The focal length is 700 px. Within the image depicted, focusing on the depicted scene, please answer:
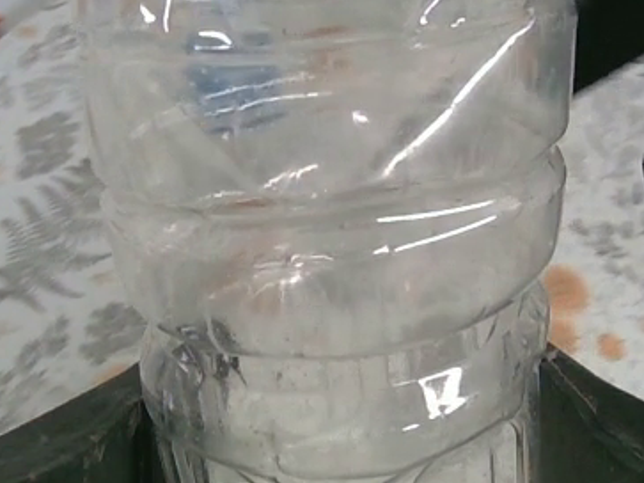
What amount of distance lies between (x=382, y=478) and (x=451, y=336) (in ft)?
0.08

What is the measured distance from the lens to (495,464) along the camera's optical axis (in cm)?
11.8

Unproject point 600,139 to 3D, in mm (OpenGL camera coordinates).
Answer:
(244, 89, -594)

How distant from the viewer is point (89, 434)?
9.0cm

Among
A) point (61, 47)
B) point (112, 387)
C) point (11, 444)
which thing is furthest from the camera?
point (61, 47)

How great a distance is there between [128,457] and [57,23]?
2.184 feet

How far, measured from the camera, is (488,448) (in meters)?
0.12

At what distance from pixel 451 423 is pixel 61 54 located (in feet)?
2.08

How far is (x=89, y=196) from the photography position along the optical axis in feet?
1.86

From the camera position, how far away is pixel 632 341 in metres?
0.49

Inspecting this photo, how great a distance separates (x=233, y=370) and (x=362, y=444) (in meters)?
0.02

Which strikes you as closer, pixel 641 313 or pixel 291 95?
pixel 291 95

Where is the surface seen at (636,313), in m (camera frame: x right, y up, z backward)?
(0.234, -0.054, -0.504)

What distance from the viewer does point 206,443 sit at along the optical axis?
0.11 meters

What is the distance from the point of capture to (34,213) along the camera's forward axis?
55.7 cm

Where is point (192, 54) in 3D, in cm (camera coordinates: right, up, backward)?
(-1.8, 2.7, -10.1)

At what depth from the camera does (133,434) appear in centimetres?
9.8

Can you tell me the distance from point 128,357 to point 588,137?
1.374ft

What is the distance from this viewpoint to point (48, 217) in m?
0.56

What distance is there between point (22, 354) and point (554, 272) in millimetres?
392

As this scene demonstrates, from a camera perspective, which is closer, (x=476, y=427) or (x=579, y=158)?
(x=476, y=427)

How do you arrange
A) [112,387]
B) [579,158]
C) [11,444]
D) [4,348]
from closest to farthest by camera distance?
[11,444]
[112,387]
[4,348]
[579,158]

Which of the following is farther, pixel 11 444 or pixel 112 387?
pixel 112 387
